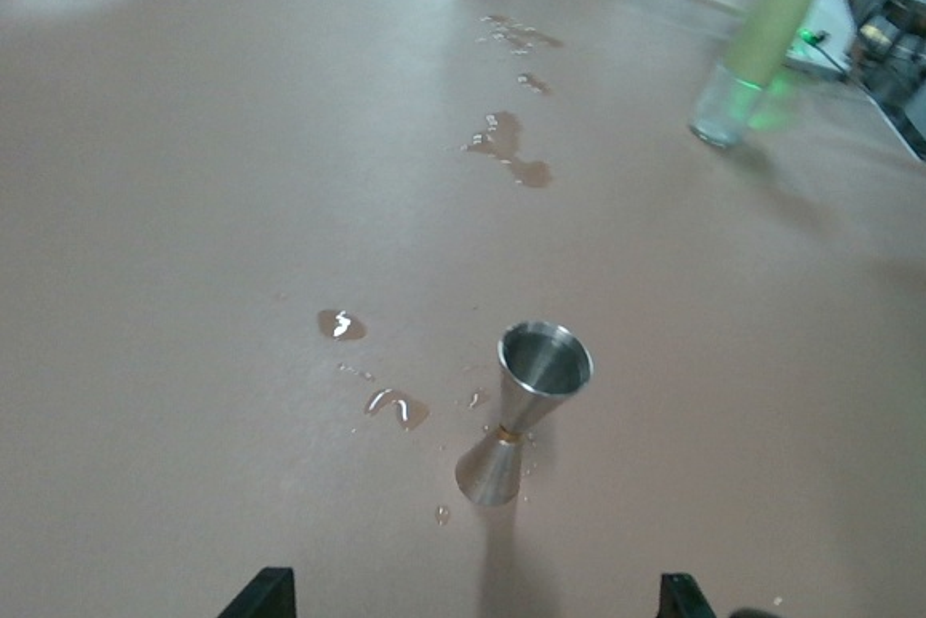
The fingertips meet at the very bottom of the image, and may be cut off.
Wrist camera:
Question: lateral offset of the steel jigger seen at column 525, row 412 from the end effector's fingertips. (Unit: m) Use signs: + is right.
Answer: 0.014

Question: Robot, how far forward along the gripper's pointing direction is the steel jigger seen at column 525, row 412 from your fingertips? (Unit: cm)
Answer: 15.8

